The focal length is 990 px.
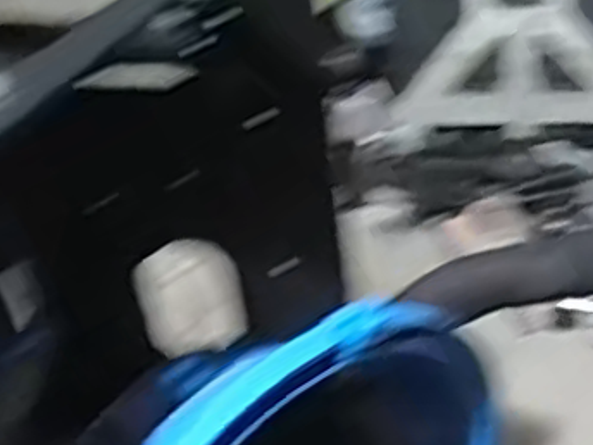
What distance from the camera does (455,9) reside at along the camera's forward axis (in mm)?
1730

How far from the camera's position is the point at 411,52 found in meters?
1.78

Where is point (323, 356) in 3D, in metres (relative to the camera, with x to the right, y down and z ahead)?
(0.013, 0.063, 0.468)

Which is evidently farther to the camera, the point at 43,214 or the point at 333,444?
the point at 43,214

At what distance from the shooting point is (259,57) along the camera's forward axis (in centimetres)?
69.5

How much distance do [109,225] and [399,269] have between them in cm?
105.8

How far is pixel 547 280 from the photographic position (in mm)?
725

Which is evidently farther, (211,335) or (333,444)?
(211,335)

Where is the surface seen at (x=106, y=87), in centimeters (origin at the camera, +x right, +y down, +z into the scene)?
(-12.7, -9.2, 71.8)

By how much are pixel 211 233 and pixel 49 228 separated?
0.395 ft

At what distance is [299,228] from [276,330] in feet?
0.31

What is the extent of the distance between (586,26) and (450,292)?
1.01m

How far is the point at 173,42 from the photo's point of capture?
710mm

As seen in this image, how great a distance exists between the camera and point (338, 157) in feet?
5.99

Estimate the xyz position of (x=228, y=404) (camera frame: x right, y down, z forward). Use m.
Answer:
(-0.030, 0.085, 0.473)

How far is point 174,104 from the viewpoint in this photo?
74.2 cm

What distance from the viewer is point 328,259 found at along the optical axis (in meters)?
0.77

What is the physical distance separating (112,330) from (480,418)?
0.36 meters

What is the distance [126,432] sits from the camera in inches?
21.07

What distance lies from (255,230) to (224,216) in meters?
0.03
